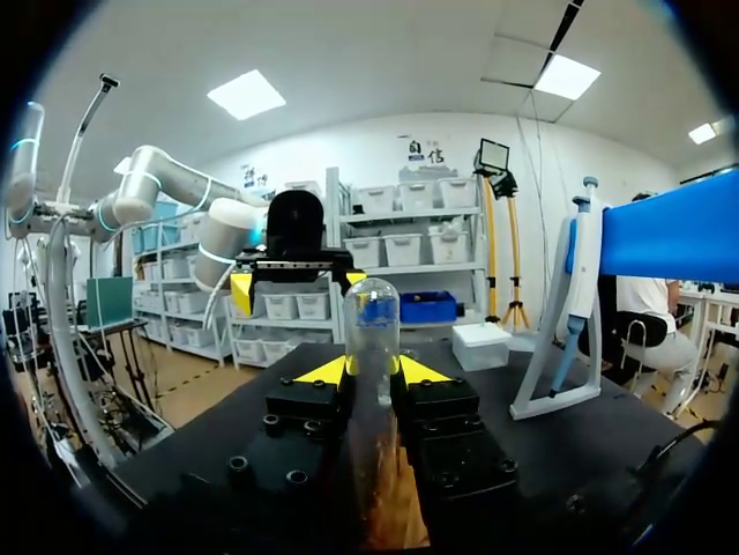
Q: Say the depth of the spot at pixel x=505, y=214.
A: Roughly 211.5 cm from the viewpoint.
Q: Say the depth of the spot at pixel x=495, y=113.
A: Roughly 211.7 cm from the viewpoint.
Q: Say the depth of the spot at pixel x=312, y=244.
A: Roughly 28.4 cm from the viewpoint.
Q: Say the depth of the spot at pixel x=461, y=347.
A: Roughly 46.7 cm from the viewpoint.
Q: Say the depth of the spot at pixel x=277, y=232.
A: Roughly 26.4 cm from the viewpoint.
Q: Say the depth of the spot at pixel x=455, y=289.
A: Roughly 225.8 cm from the viewpoint.
